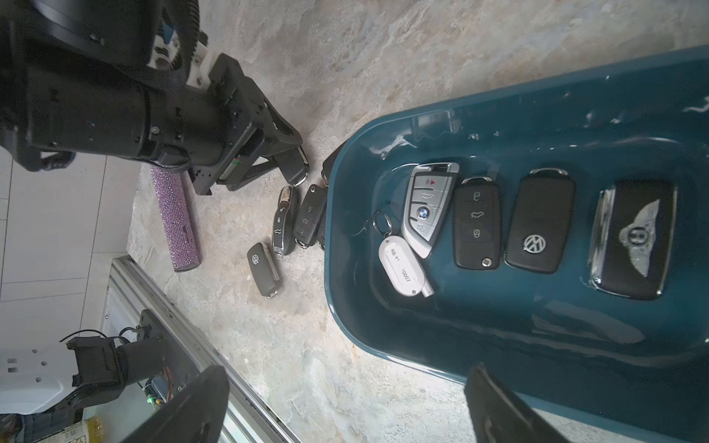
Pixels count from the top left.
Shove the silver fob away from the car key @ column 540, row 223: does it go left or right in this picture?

Left.

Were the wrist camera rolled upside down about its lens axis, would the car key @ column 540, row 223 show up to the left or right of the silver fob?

Left.

